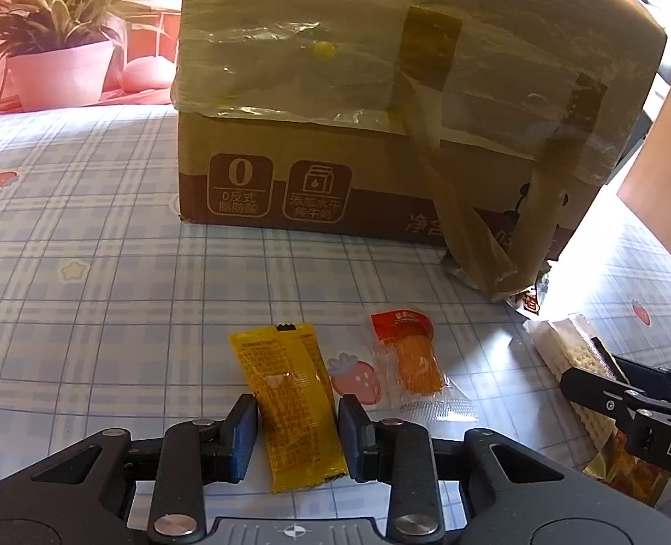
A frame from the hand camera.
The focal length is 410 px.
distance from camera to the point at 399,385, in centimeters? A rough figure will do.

Roughly 19 cm.

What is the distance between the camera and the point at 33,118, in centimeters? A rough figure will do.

Roughly 33 cm.

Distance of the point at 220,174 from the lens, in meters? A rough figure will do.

Roughly 0.22 m.

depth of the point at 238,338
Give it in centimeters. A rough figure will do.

Roughly 16 cm.

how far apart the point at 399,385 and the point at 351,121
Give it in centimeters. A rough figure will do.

Roughly 14 cm.

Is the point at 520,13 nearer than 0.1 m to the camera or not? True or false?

False.

